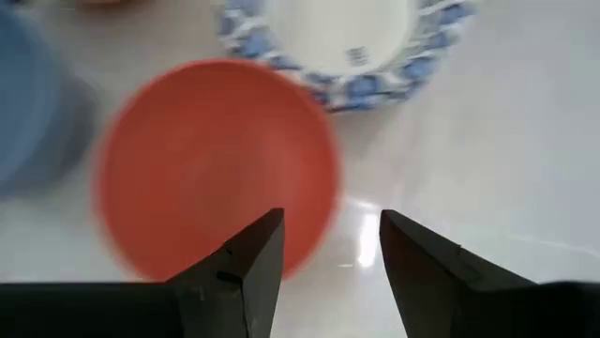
Query: To get to the orange bowl near (x=219, y=154) in this view, which way must the blue bowl near (x=40, y=118) slide, left or right?
Result: right
Query: If I nudge the gripper to the left, will it move away from the blue-patterned bowl near (x=349, y=90)? Return a boolean.
Result: True
Query: Advancing 5 centimeters: do the gripper fingertips pass the blue bowl near (x=40, y=118)? Return a boolean.
Result: False
Query: Toward the orange bowl near (x=219, y=154) in the image: is the blue-patterned bowl near (x=349, y=90) moved up or down?
Result: down
